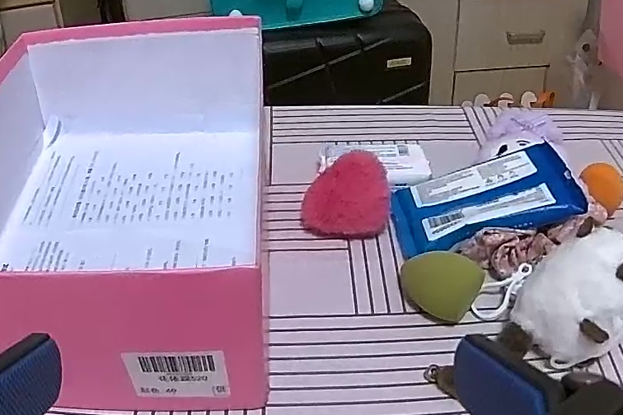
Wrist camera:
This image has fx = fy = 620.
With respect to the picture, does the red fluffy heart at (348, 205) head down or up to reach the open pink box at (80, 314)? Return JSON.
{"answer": "down"}

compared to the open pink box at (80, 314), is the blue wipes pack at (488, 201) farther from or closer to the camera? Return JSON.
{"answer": "farther"}

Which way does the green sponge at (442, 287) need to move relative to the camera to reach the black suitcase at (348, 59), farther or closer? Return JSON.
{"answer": "farther"}

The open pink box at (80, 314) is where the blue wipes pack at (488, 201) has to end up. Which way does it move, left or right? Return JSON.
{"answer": "left"}

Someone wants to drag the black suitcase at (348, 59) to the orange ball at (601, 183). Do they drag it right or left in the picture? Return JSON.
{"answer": "right"}

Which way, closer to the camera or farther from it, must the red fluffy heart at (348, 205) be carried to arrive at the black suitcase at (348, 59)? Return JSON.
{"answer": "farther"}

